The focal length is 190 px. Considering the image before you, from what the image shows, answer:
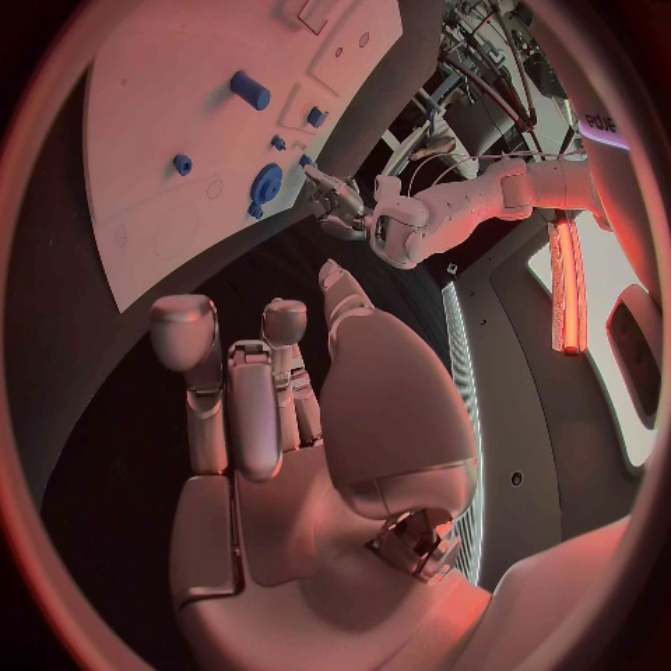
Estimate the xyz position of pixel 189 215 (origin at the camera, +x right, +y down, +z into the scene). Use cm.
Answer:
(-16.7, -11.4, 16.9)

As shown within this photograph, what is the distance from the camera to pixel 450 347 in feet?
6.024

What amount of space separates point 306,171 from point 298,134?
0.059m

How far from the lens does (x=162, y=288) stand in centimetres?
20.3

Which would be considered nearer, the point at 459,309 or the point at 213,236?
the point at 213,236

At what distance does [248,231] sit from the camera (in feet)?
1.109

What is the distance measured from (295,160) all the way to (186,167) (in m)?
0.234

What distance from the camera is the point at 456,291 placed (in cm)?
230.5

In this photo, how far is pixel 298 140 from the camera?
0.796 feet

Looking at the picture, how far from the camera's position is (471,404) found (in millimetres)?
1275

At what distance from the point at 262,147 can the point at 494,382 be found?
1.864m

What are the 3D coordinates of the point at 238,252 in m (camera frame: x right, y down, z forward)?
(-0.195, -0.142, 0.359)

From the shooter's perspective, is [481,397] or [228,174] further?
[481,397]

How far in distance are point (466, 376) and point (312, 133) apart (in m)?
1.874

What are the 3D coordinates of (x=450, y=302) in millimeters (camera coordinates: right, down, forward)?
(1651, -363, 2262)

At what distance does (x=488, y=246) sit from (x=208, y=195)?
3.249m

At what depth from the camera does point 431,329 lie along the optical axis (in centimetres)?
181.4

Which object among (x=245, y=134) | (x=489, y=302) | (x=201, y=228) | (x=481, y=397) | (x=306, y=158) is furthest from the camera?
(x=489, y=302)

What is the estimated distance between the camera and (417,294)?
191.4 centimetres

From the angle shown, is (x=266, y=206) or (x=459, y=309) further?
(x=459, y=309)

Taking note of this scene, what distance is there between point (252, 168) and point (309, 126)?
4.28 inches

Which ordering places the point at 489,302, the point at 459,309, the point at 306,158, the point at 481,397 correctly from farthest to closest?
the point at 459,309 > the point at 489,302 > the point at 481,397 > the point at 306,158

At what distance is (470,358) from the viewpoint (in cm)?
155.2
